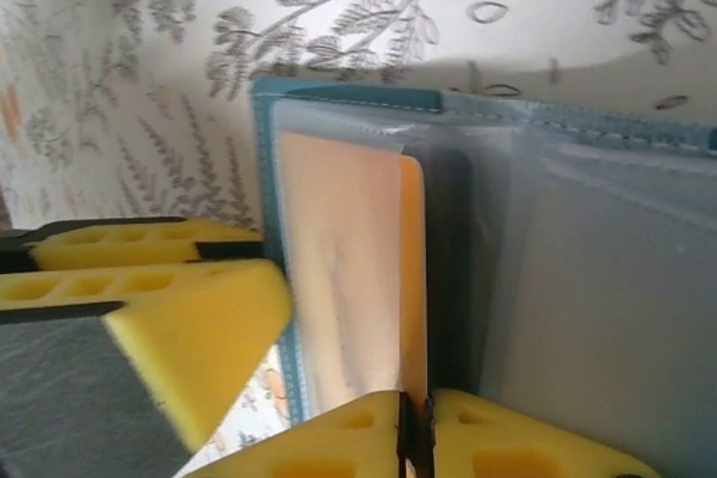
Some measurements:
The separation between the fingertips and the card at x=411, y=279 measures 2.6 centimetres.
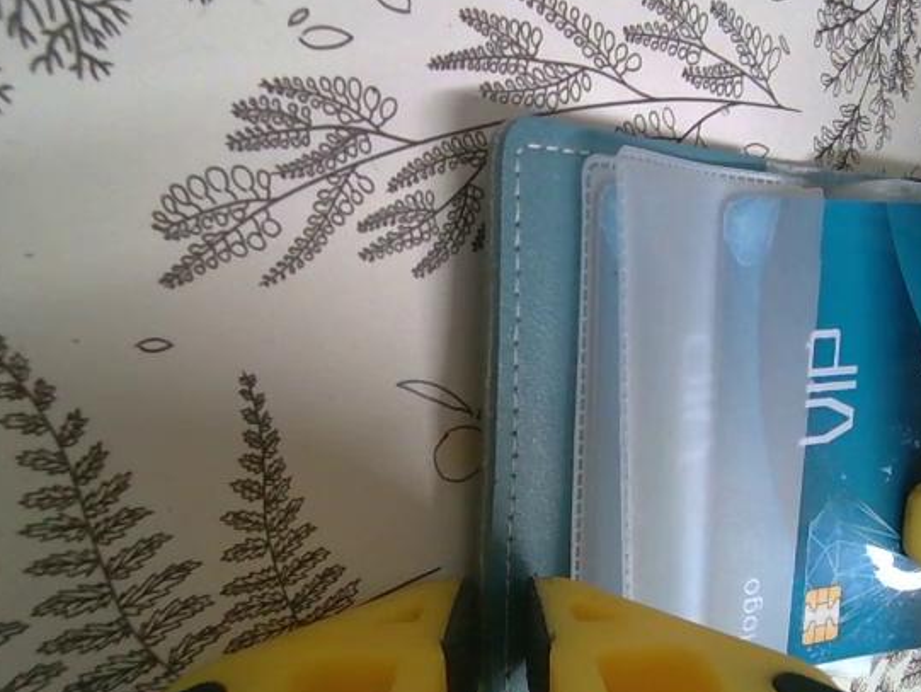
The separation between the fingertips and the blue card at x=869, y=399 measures 7.8 centimetres.
